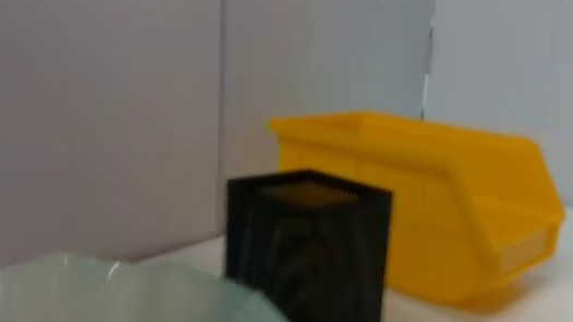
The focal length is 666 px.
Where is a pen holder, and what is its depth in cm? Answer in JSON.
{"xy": [309, 274], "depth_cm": 35.2}
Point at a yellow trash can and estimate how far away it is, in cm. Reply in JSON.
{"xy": [428, 208], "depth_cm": 48.2}
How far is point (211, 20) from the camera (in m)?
0.555
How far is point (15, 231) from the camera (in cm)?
45.1
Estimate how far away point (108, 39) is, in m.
0.476
